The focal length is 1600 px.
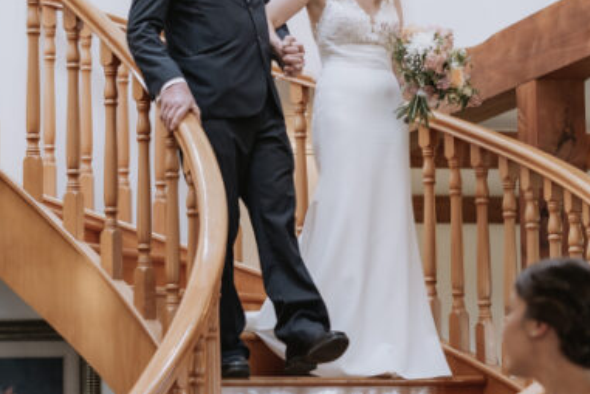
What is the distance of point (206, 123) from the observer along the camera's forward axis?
5053 millimetres

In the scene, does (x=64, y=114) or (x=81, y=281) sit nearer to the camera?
(x=81, y=281)

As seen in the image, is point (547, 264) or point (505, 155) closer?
point (547, 264)

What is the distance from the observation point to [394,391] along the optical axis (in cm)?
510

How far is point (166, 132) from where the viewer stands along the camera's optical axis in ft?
16.1

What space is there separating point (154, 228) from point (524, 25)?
1.84 meters

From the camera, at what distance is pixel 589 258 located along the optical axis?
5.06m

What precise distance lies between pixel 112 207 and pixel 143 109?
36cm

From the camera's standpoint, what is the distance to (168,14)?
5.09 metres

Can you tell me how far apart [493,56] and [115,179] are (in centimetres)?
270

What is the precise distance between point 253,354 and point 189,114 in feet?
3.37

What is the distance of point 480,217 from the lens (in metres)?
5.54

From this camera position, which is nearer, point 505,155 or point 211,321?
point 211,321

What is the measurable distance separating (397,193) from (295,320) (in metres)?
0.62

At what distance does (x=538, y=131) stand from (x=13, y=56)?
7.60ft

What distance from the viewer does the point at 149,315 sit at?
4986 mm

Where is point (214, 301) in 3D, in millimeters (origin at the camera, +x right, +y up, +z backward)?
(-211, -274, -4194)

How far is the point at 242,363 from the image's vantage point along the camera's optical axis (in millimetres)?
4980

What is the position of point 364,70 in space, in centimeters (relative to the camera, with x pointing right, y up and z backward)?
(24, 43, -547)

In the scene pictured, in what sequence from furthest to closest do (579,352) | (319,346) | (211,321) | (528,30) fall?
(528,30)
(319,346)
(211,321)
(579,352)

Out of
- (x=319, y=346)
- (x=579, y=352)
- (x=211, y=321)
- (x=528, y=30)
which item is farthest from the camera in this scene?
(x=528, y=30)

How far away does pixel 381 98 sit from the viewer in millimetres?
5448

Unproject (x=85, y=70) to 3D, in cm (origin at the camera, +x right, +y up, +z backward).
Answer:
(-68, 41, -522)
